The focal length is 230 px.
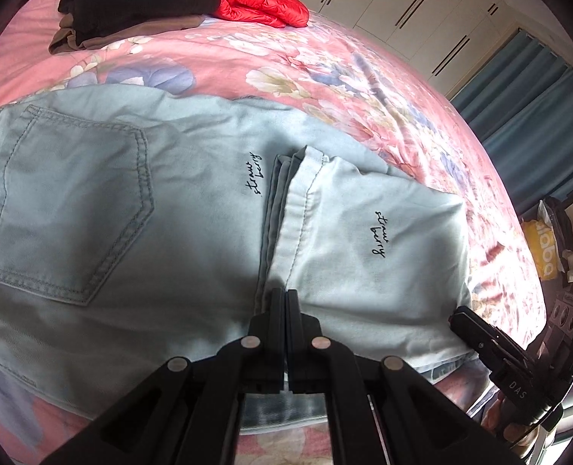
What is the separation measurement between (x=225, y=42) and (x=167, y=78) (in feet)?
0.45

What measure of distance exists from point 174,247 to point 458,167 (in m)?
0.51

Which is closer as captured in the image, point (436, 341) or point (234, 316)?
point (234, 316)

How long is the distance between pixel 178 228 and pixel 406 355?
0.15 meters

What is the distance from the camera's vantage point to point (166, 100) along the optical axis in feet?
0.37

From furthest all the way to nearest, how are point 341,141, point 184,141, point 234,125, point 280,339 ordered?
point 341,141
point 234,125
point 184,141
point 280,339

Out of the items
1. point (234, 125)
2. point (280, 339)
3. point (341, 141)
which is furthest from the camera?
point (341, 141)

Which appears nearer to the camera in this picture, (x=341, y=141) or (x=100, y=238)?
(x=100, y=238)

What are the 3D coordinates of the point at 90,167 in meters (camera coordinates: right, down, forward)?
(-0.095, -0.032, 0.080)

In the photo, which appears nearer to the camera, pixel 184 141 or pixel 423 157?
pixel 184 141

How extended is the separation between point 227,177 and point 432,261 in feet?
0.55

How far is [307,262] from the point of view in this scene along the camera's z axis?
0.12m

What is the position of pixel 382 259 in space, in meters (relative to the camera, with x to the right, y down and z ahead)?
(0.065, 0.018, 0.148)

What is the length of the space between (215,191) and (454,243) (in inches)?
8.23

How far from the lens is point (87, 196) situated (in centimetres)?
7.8

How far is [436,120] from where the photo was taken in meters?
0.45

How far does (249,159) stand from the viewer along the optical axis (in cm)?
13.7

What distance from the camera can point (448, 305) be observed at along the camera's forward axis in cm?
15.8

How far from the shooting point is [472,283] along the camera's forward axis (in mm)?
204

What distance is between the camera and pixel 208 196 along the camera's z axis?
11.3cm

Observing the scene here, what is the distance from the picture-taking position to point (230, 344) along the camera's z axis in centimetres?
7.1

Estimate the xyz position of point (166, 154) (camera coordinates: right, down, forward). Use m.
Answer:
(-0.063, -0.041, 0.106)

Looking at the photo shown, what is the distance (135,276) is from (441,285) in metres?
0.21
